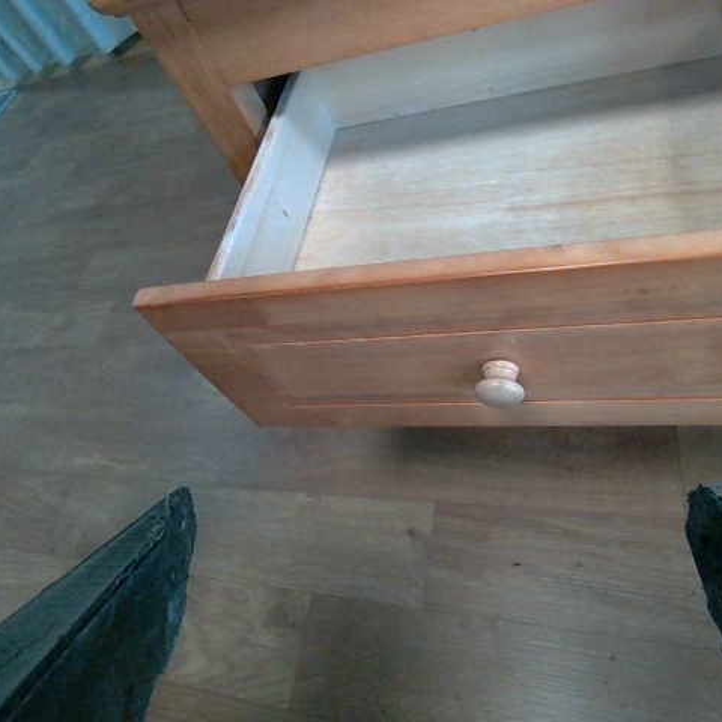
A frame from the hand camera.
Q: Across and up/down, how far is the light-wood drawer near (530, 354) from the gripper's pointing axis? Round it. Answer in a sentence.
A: To center the light-wood drawer near (530, 354) on the tool axis, the gripper moves 0.07 m right and 0.07 m down.
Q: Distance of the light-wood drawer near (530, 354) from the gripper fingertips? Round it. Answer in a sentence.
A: The light-wood drawer near (530, 354) lies roughly 0.21 m from the fingertips.
